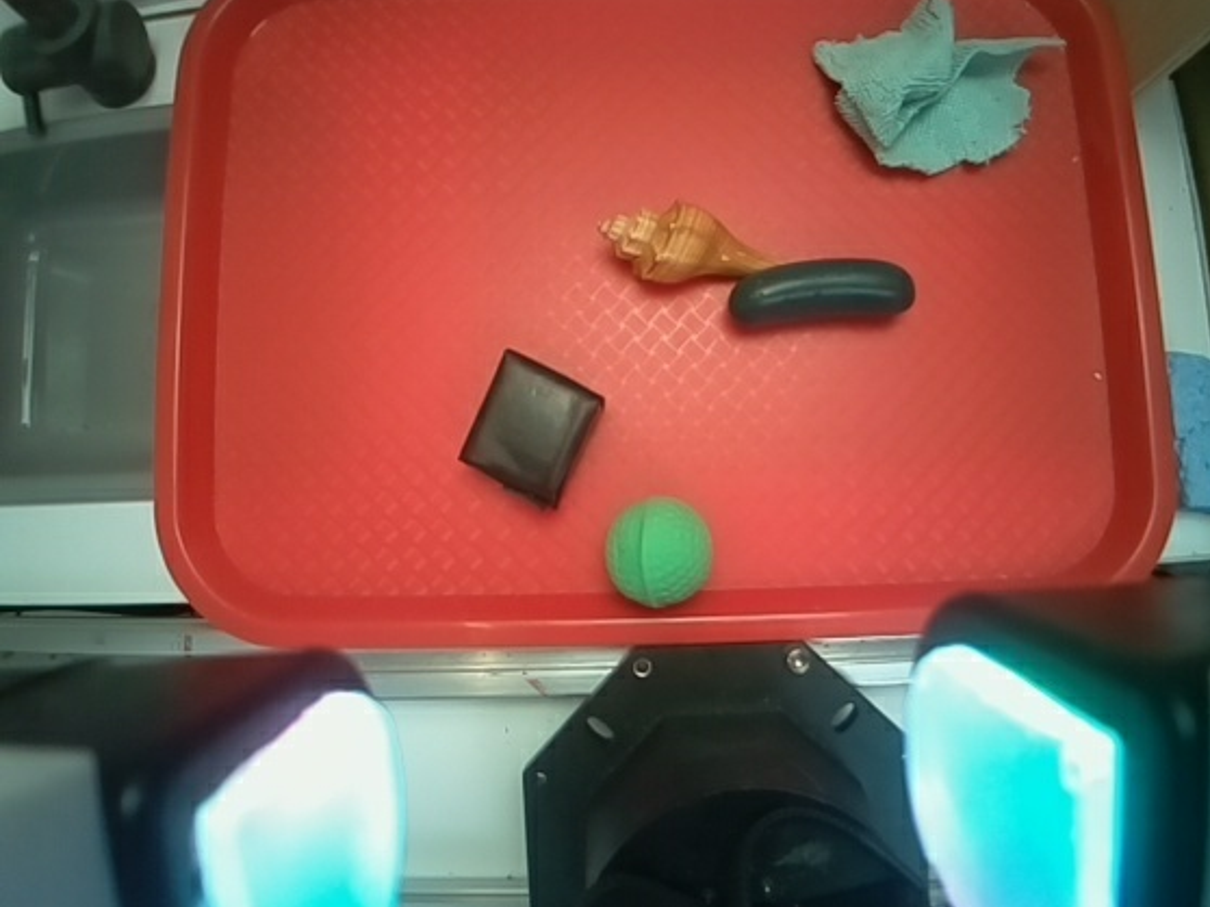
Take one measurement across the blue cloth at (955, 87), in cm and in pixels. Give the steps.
Actual size ≈ 7.2 cm
Edges: (917, 7), (990, 160)
Size in pixels = √((990 − 917)² + (160 − 7)²) = 170 px
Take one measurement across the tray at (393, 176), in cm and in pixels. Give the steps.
Actual size ≈ 41.3 cm
Edges: (164, 292), (1152, 275)
Size in pixels = √((1152 − 164)² + (292 − 275)²) = 988 px
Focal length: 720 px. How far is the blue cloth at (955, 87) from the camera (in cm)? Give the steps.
Depth = focal length × actual size ÷ size in pixels = 720 × 7.2 ÷ 170 = 30.5 cm
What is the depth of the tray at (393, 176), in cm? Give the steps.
Depth = focal length × actual size ÷ size in pixels = 720 × 41.3 ÷ 988 = 30.1 cm
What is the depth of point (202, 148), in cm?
29.6
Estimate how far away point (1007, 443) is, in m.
0.30
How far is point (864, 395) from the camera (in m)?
0.30
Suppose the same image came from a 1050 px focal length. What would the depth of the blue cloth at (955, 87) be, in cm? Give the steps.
Depth = focal length × actual size ÷ size in pixels = 1050 × 7.2 ÷ 170 = 44.5 cm
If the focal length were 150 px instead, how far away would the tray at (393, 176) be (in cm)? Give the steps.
Depth = focal length × actual size ÷ size in pixels = 150 × 41.3 ÷ 988 = 6.3 cm
